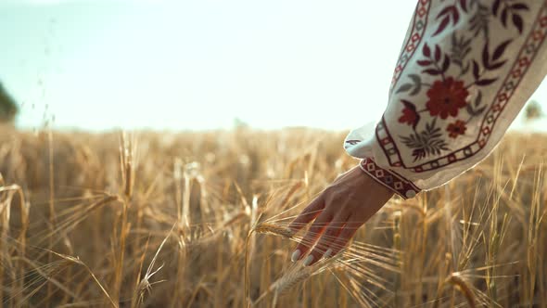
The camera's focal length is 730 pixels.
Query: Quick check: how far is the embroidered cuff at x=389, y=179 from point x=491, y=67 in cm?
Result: They're about 18.8 cm apart.
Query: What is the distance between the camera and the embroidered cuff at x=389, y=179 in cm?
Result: The embroidered cuff at x=389, y=179 sits about 91.1 cm away.
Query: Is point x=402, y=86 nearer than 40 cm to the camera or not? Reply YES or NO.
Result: NO
